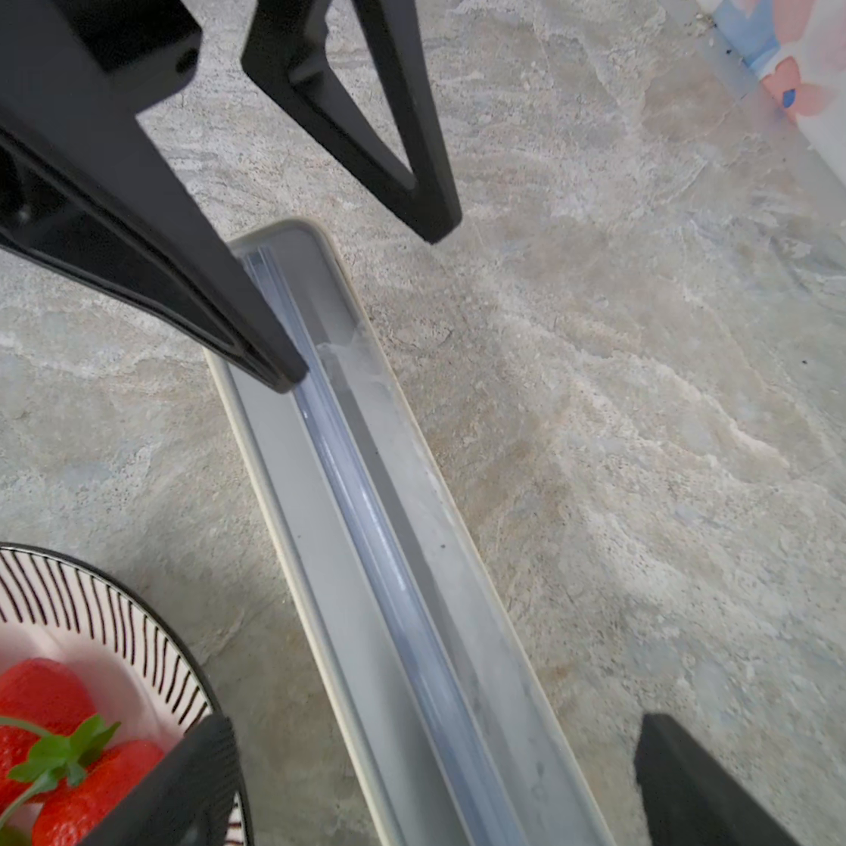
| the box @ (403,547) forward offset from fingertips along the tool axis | 2.0 inches |
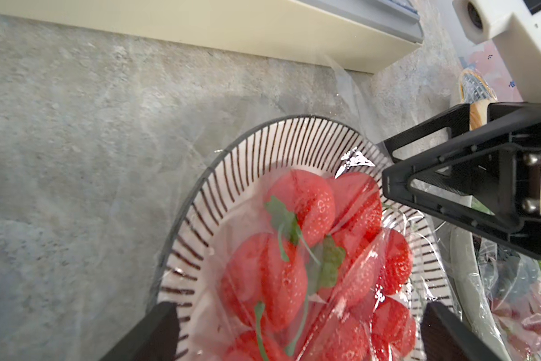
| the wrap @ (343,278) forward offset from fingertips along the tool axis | 1.6 inches |
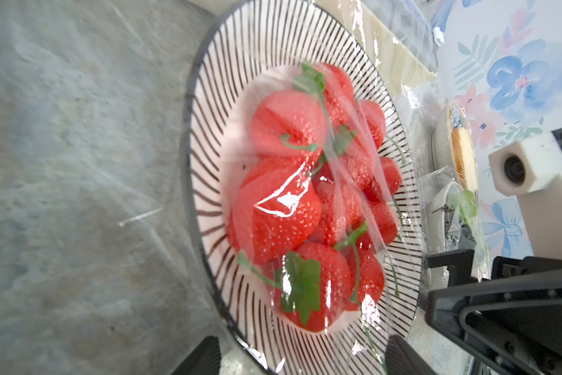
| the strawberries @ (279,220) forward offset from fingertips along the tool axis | 0.9 inches |
